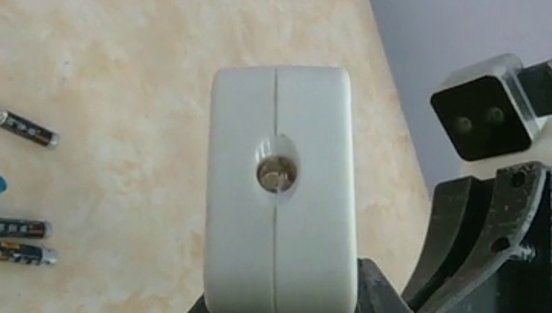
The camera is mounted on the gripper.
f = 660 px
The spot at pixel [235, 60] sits 0.562 meters from the camera.
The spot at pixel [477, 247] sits 0.256 meters from the camera.
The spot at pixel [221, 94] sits 0.094 meters from the camera.
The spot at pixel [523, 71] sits 0.301 meters from the camera.
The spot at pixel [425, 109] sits 0.863 meters from the camera.
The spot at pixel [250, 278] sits 0.088 meters from the camera.
